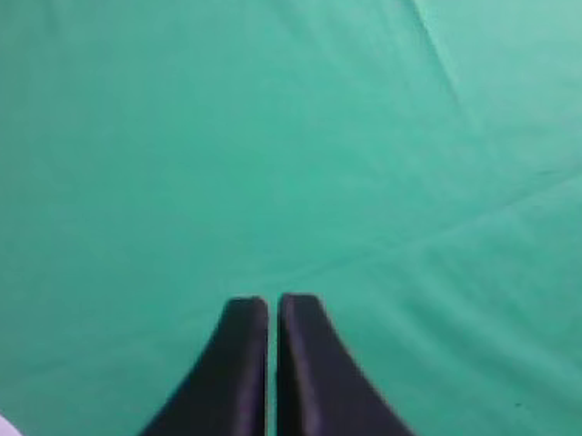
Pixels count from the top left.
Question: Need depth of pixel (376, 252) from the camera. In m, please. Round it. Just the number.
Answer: 0.43

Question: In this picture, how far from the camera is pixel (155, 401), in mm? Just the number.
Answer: 390

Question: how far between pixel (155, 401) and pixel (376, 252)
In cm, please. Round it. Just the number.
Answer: 14

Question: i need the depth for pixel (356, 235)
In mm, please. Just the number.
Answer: 434

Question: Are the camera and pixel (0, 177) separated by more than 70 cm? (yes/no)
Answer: No

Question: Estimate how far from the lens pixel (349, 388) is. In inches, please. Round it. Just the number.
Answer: 4

